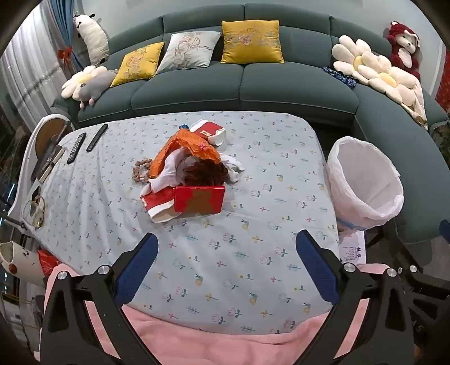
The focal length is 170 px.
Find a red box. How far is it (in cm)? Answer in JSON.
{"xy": [191, 199], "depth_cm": 31.7}
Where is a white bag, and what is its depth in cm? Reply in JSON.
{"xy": [366, 188], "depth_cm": 44.5}
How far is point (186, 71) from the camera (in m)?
0.961
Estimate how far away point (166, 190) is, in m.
0.329
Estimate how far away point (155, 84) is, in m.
0.948
